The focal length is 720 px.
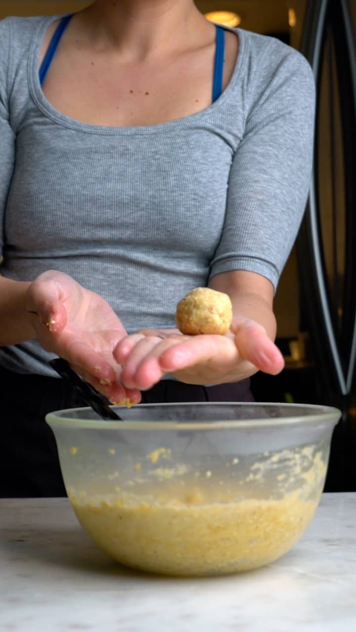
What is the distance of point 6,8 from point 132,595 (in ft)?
9.39

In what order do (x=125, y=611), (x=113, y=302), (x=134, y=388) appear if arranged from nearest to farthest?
(x=125, y=611) → (x=134, y=388) → (x=113, y=302)

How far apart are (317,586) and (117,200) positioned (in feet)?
2.39

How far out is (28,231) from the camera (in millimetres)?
1184

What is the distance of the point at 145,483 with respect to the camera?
62 cm

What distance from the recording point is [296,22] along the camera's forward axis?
227 centimetres

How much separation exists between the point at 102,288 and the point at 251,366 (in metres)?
0.43

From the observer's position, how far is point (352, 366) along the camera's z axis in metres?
2.12

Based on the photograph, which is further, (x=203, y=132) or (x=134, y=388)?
(x=203, y=132)

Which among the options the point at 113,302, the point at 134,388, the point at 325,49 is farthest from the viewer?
the point at 325,49

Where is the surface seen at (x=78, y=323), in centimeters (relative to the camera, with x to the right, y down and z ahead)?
(-12, 1, 85)

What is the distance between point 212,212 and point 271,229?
0.10m

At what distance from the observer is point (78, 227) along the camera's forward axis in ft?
3.83

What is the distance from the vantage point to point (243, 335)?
0.71 metres

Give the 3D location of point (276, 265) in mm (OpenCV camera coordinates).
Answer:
(156, -80, 1152)

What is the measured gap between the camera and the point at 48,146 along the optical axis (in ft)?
3.94

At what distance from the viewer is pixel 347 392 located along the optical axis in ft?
7.00

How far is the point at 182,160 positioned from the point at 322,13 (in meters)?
1.21

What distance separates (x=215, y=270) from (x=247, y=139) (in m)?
0.24

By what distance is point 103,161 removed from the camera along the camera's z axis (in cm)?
118

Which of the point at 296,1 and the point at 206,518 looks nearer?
the point at 206,518

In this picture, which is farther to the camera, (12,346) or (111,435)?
(12,346)

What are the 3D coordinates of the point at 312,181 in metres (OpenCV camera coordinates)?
(0.41, -0.41, 2.21)
